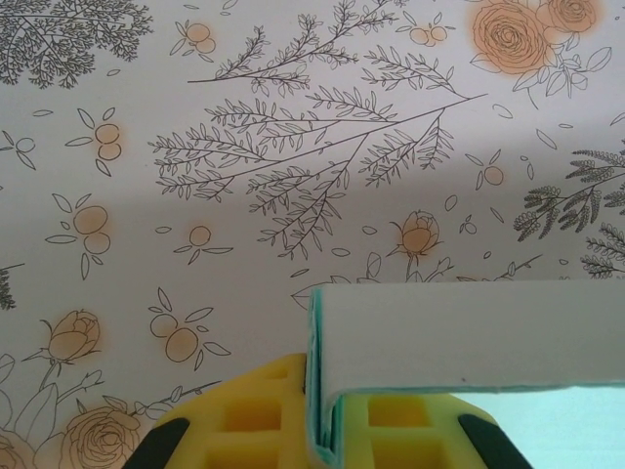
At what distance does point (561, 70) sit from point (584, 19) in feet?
0.12

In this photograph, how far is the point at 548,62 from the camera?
191 millimetres

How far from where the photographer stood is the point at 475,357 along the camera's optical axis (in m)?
0.06

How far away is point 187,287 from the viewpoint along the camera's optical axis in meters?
0.15

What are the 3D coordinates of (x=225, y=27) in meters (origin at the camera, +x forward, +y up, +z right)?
(0.174, 0.096, -0.042)

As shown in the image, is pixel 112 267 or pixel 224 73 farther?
pixel 224 73

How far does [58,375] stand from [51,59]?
0.429 ft

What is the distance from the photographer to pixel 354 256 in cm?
15.8

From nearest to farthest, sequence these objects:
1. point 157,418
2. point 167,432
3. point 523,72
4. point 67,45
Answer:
point 167,432
point 157,418
point 67,45
point 523,72

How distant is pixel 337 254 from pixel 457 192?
0.203 feet

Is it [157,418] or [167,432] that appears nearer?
[167,432]

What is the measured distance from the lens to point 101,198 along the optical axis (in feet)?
0.50

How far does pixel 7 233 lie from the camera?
145 millimetres

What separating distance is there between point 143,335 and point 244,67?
0.12 metres

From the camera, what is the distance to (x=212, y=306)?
148mm

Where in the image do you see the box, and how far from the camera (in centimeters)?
[469,337], 6.4 centimeters

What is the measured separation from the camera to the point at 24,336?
138 mm

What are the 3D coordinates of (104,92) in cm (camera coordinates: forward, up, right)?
(16.1, 6.1, -9.1)
